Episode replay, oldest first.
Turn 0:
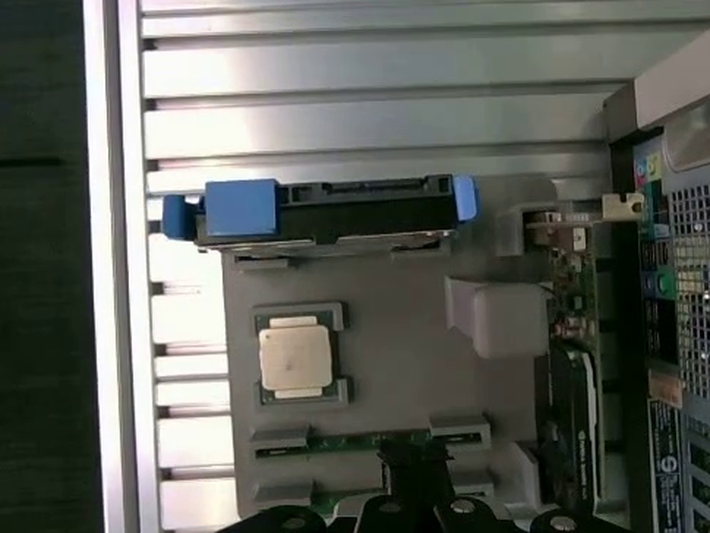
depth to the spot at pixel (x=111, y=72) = 38.2 cm
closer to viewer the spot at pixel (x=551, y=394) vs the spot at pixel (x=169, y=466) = The spot at pixel (x=551, y=394)
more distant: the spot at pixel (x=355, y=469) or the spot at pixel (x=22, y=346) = The spot at pixel (x=22, y=346)
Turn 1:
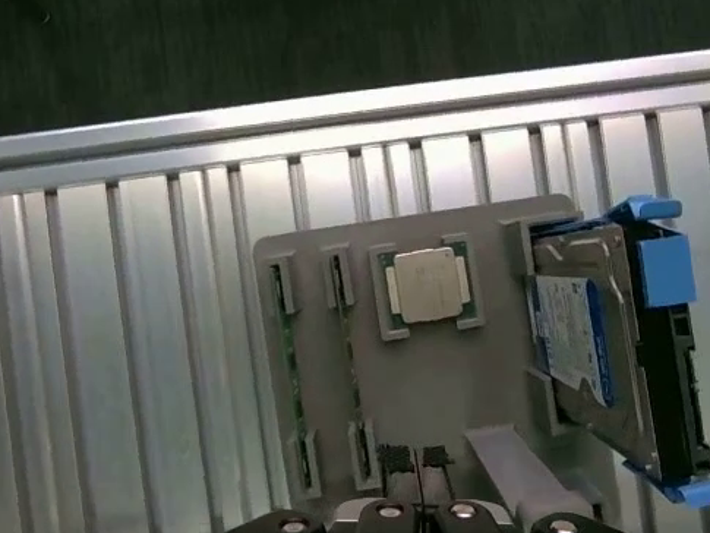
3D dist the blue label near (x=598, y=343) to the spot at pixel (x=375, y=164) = 18.5 cm
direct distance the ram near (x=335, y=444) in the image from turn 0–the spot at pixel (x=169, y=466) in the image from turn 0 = 11.3 cm
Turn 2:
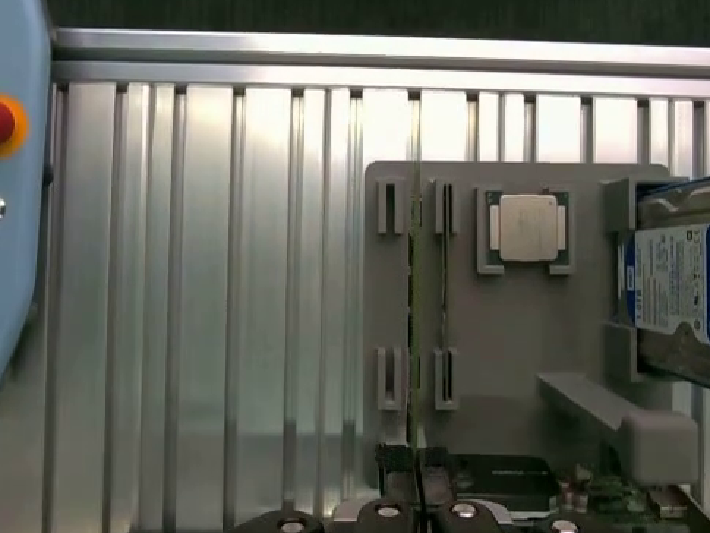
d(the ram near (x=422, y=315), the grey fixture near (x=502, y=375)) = 6.7 cm
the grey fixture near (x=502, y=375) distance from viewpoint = 38.0 cm
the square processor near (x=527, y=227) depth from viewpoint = 36.6 cm
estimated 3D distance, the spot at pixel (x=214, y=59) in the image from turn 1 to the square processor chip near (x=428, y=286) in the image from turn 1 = 104.7 cm
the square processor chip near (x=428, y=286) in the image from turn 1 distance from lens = 35.4 cm
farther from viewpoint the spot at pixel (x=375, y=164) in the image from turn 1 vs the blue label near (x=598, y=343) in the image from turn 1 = The spot at pixel (x=375, y=164) in the image from turn 1
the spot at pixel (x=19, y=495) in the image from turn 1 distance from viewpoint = 38.2 cm
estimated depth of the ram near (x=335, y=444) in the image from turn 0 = 35.6 cm
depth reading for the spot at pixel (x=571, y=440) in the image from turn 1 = 36.6 cm
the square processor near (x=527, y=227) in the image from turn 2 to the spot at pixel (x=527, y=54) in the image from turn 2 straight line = 12.3 cm
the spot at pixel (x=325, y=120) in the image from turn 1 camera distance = 38.2 cm
